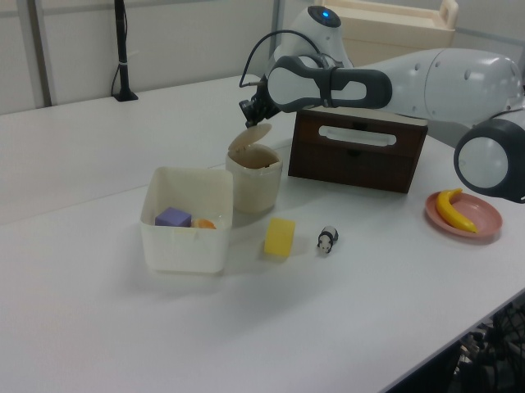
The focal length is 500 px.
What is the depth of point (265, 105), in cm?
111.9
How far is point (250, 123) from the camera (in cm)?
118.8
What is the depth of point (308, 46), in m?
0.945
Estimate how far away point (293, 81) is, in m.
0.870
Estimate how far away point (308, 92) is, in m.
0.856
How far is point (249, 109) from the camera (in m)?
1.121
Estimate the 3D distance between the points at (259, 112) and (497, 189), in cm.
61.2
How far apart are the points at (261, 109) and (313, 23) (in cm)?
26.3
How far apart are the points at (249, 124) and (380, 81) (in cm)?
47.7
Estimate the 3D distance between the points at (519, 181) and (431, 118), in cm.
18.8
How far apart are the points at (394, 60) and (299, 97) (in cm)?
17.5
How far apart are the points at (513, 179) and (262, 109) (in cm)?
61.7
